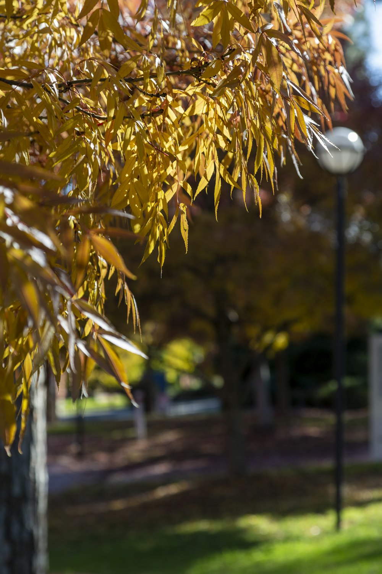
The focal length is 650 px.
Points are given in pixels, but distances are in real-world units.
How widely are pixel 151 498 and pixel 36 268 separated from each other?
11544 mm

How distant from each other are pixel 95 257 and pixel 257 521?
26.0 feet

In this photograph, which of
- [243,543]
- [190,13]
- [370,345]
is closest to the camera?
[190,13]

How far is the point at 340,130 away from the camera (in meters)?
7.94

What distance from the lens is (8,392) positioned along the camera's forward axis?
1.46 metres

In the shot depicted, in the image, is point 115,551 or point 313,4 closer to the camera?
point 313,4

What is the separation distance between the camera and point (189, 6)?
11.5 ft

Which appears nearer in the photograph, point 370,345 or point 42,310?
point 42,310

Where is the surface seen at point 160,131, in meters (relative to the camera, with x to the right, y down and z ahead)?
(-0.11, -0.54, 2.26)

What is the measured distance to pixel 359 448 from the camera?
52.3 ft

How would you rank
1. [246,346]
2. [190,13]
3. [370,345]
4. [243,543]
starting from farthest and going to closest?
[246,346] → [370,345] → [243,543] → [190,13]

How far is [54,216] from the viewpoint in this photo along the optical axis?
1.54 meters

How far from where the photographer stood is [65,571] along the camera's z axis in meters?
7.69

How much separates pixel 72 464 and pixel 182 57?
52.8ft

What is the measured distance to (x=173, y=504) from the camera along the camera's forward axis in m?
11.2

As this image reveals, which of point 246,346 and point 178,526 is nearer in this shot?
point 178,526

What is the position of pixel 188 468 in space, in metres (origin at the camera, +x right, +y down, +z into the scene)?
(-0.06, 4.15, 14.85)

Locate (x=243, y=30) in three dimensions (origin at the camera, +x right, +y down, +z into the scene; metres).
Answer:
(0.18, -0.89, 2.24)

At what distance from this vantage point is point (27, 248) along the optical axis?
121cm

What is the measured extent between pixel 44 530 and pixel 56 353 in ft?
13.8

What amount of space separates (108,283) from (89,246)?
7555mm

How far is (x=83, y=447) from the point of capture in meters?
18.7

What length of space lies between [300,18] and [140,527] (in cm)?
926
